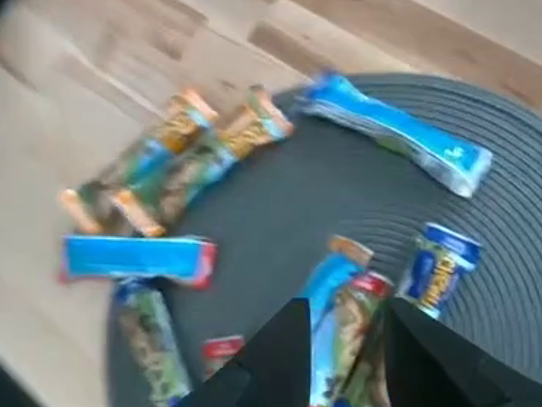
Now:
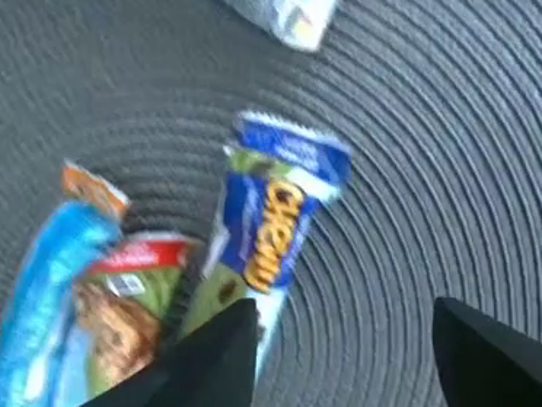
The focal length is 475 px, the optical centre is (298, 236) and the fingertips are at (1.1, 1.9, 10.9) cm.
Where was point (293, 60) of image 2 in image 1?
[456, 202]
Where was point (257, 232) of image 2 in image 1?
[430, 279]
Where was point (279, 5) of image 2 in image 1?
[454, 176]
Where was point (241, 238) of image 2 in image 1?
[420, 281]
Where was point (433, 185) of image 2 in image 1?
[524, 272]
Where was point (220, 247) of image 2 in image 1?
[407, 285]
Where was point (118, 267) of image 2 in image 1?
[357, 286]
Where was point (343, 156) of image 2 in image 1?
[478, 249]
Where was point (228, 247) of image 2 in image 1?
[412, 285]
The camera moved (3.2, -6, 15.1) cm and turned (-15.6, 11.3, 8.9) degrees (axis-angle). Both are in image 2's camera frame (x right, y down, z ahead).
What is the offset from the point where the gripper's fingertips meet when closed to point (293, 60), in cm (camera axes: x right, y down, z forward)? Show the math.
Same point in image 1: (456, 202)
Lens distortion: small
Corrected for the turn = (456, 202) rotated by (15.6, -11.3, -8.9) degrees = (346, 53)
Parallax in x = 346 - 293 = 53 px
Pixels from centre = 346 - 298 = 48 px
Depth = (focal length * move right - pixels from centre * move ahead) / parallax = (475 * 3.2 - 48 * 15.1) / 53 = (1520 - 724.8) / 53 = 795.2 / 53 = 15.0 cm
Right of the camera = (x - centre x) * depth / focal length = (293 - 298) * 15.0 / 475 = -0.2 cm
Down from the camera = (y - centre y) * depth / focal length = (60 - 236) * 15.0 / 475 = -5.6 cm
Offset = (right, down, depth) - fingertips = (-0.2, -5.6, 15.0) - (1.1, 1.9, 10.9) = (-1.3, -7.5, 4.1) cm
If I closed now, would that point be between the fingertips? no
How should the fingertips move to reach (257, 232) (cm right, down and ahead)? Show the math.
Same point in image 1: (430, 279)
Lens distortion: small
Corrected for the turn = (430, 279) rotated by (15.6, -11.3, -8.9) degrees = (329, 136)
Parallax in y = 136 - 232 = -96 px
Pixels from centre = 136 - 236 = -100 px
Depth = (focal length * move down - pixels from centre * move ahead) / parallax = (475 * (-6) - (-100) * 15.1) / (-96) = (-2850 - (-1510)) / (-96) = -1340 / (-96) = 14.0 cm
Right of the camera = (x - centre x) * depth / focal length = (257 - 298) * 14.0 / 475 = -1.2 cm
Down from the camera = (y - centre y) * depth / focal length = (232 - 236) * 14.0 / 475 = -0.1 cm
Offset = (right, down, depth) - fingertips = (-1.2, -0.1, 14.0) - (1.1, 1.9, 10.9) = (-2.3, -2.0, 3.1) cm
If I closed now, would that point be between the fingertips? no
